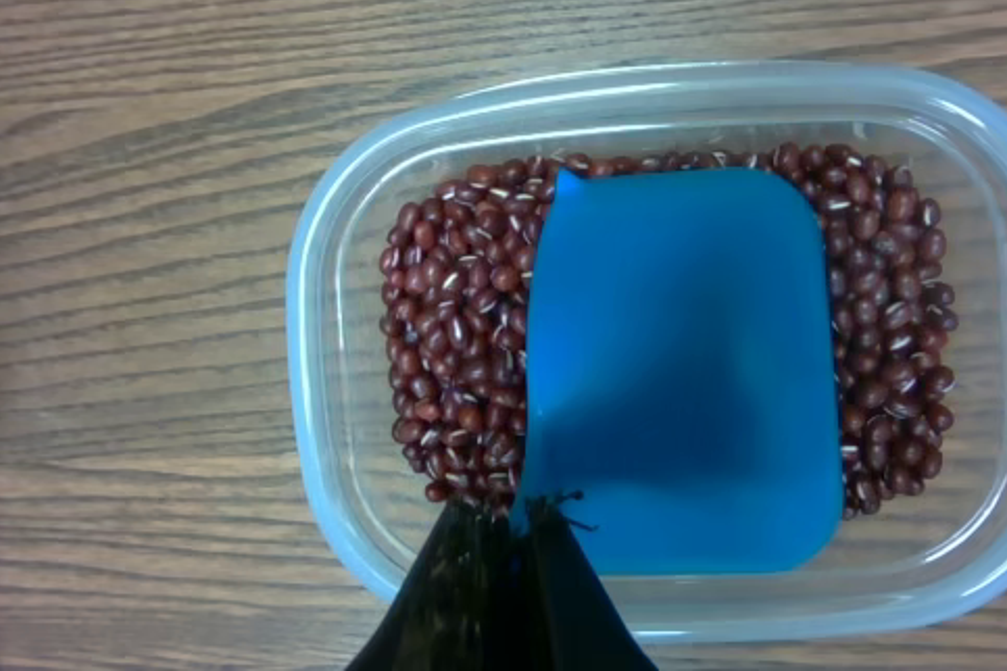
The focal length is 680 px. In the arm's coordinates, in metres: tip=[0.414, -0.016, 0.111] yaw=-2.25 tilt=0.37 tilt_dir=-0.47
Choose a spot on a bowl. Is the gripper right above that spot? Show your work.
Bowl: pixel (880, 584)
Where the gripper would land: (551, 379)
Offset right in the image: about 0.073 m
Offset up in the image: about -0.030 m
Image right, in the arm's axes = (cos(yaw), sin(yaw)) = (cos(-2.25), sin(-2.25)) = (-0.628, -0.778)
Image up, in the arm's axes = (-sin(yaw), cos(yaw)) = (0.778, -0.628)
Move = offset right * image right + offset up * image up = 0.073 * (-0.628, -0.778) + (-0.030) * (0.778, -0.628) = (-0.069, -0.038) m
Goal = tip + move = (0.414, -0.016) + (-0.069, -0.038) = (0.345, -0.054) m
Distance to move = sqrt((-0.069)^2 + (-0.038)^2) = 0.079 m
Lined up (within 0.02 m)? 0.079 >= 0.02, so no
